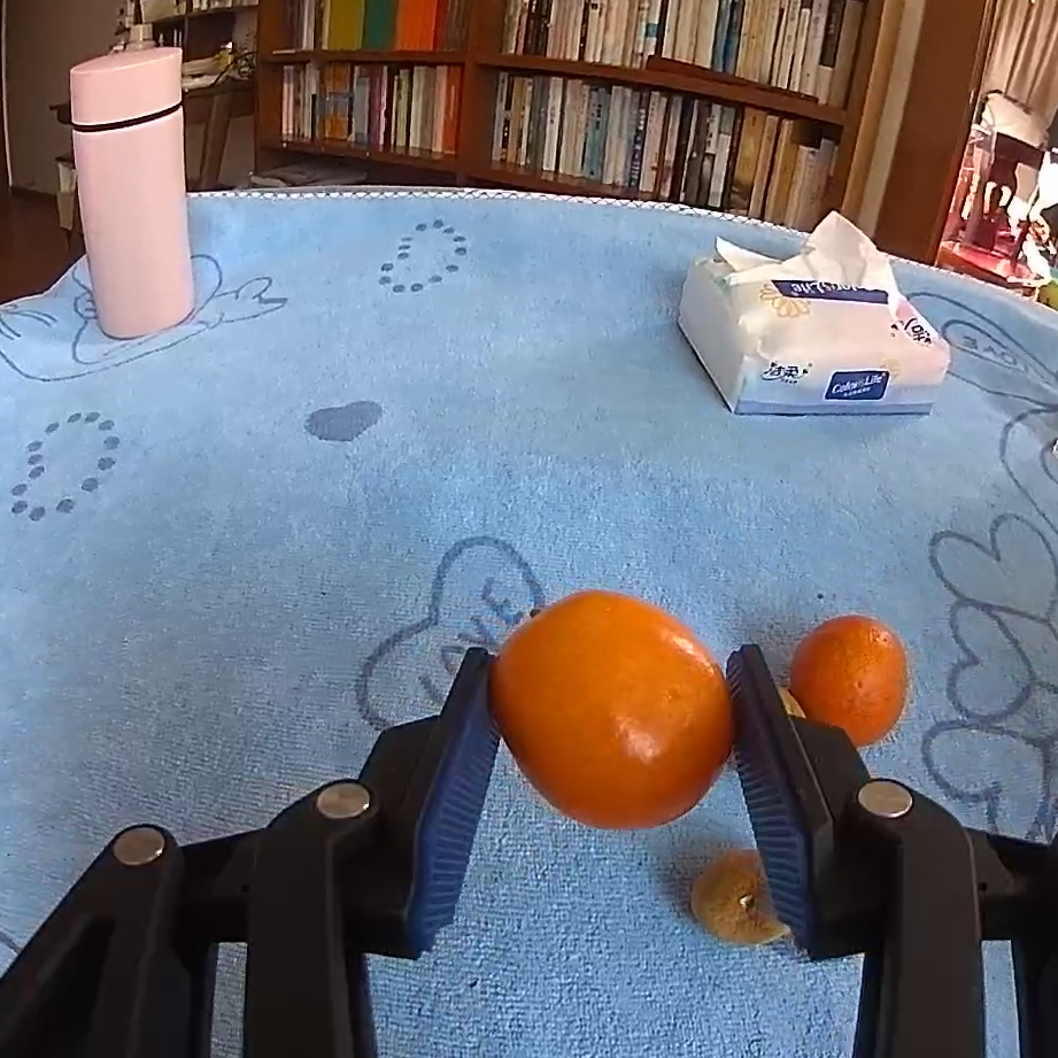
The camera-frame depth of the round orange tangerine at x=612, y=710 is 10cm.
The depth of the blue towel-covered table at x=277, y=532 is 23cm.
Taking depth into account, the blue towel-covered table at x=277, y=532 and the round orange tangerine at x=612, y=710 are 18cm apart.
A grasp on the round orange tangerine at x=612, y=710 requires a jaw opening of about 4cm.
